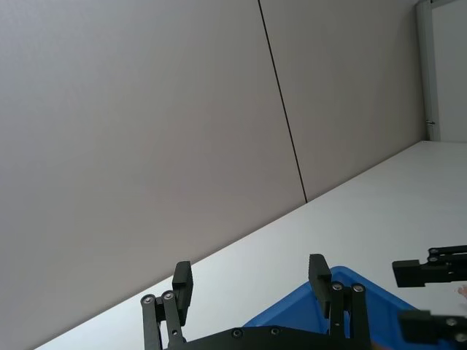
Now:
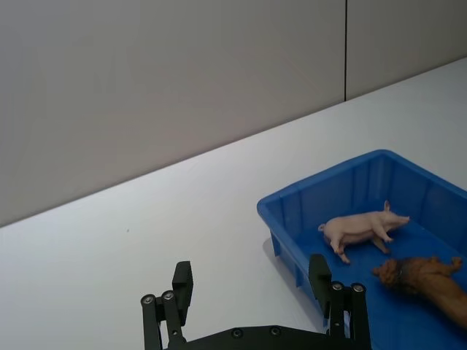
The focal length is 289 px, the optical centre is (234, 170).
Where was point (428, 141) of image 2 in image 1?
[389, 240]
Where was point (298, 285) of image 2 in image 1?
out of view
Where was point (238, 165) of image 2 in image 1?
[204, 290]
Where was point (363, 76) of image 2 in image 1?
[319, 178]
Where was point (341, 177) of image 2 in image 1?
[301, 305]
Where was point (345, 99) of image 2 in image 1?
[306, 201]
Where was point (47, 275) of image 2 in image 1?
out of view
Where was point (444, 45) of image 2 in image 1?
[383, 141]
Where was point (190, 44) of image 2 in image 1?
[145, 176]
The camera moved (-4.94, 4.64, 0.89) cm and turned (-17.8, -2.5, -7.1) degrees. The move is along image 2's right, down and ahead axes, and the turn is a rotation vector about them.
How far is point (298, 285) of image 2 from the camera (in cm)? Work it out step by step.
In image 1: out of view, so can't triangulate
Estimated depth ≈ 29.5 cm
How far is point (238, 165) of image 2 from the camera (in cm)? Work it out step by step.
In image 1: (204, 290)
Lens distortion: small
Corrected for the turn = (204, 290) rotated by (17.8, 2.5, 7.1) degrees = (210, 191)
Disparity in x = 210 − 238 = -28 px
Pixels from centre = 210 − 234 = -24 px
Depth = (focal length × move right − pixels from centre × move ahead) / disparity = (289 × (-4.94) − (-24) × 0.89) / (-28) = (-1427.66 − (-21.36)) / (-28) = -1406.3 / (-28) = 50.2 cm
